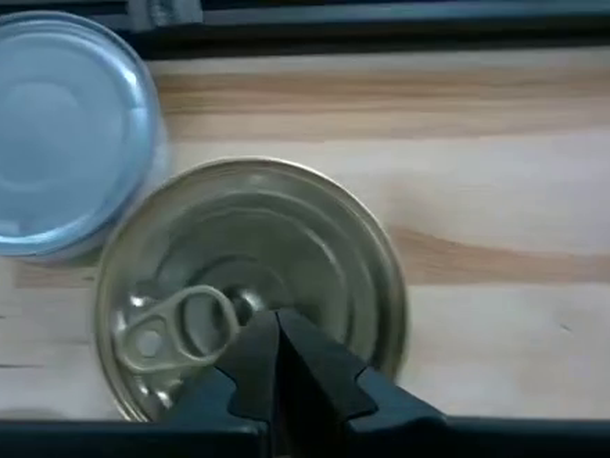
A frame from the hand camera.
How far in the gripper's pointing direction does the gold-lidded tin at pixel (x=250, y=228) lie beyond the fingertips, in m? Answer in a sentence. Moving straight along its axis, the tool tip reaches the level of the gold-lidded tin at pixel (x=250, y=228) after 0.021 m.
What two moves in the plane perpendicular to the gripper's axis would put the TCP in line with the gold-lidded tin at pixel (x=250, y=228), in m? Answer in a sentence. The alignment correction needed for the gold-lidded tin at pixel (x=250, y=228) in the tool frame is 0.007 m to the left and 0.020 m up.
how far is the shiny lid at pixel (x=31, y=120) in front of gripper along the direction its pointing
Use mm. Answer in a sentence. The remaining forward travel before the fingers are even with the shiny lid at pixel (x=31, y=120) is 53 mm.
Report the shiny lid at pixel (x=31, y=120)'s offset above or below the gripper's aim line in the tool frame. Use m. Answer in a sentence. The gripper's vertical error to the shiny lid at pixel (x=31, y=120), expressed in its own frame, is 0.047 m up.
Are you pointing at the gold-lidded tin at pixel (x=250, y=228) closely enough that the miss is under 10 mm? no
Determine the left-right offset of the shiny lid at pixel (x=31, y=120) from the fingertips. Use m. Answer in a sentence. Relative to the jaws, the side-to-side position of the shiny lid at pixel (x=31, y=120) is 0.077 m to the left.
